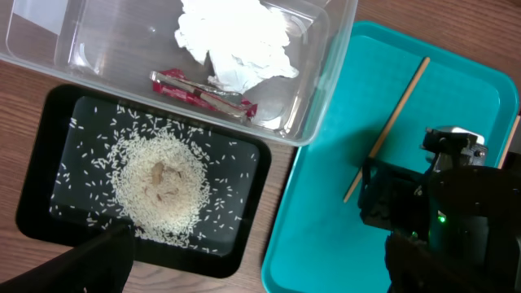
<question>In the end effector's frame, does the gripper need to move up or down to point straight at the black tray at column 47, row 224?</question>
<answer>down</answer>
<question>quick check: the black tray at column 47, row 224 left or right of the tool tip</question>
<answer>left</answer>
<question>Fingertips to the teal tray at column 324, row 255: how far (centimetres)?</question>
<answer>approx. 33.7cm</answer>
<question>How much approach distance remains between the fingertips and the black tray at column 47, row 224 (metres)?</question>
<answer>approx. 0.190m</answer>
